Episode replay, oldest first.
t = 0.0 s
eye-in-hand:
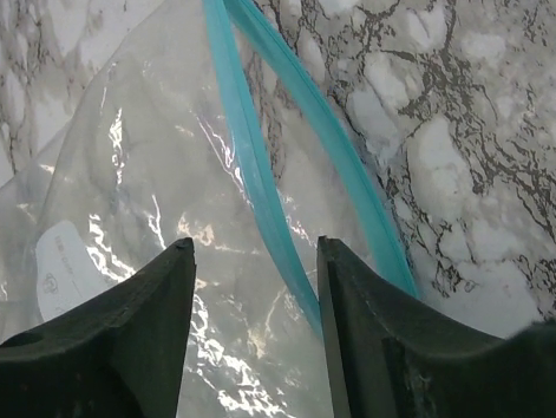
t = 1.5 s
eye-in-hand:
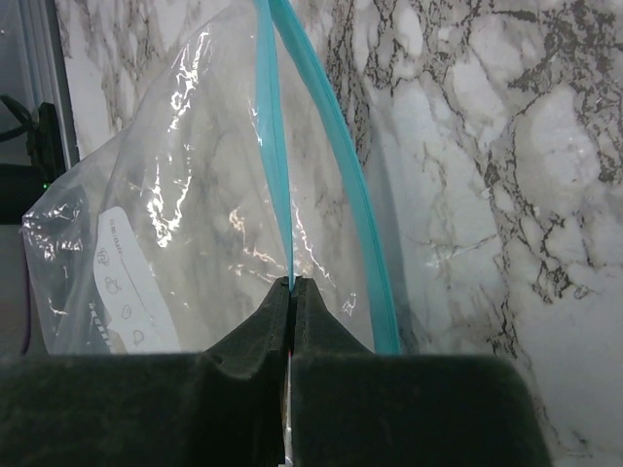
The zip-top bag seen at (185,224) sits two hundred fifty-one millimetres from the camera.
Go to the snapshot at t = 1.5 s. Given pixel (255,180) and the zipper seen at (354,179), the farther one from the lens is pixel (255,180).
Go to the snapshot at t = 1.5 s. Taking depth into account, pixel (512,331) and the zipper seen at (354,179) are eighty-six millimetres apart.
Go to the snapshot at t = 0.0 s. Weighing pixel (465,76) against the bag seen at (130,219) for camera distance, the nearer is pixel (465,76).
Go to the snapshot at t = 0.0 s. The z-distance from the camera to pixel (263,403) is two hundred twenty-nine millimetres.
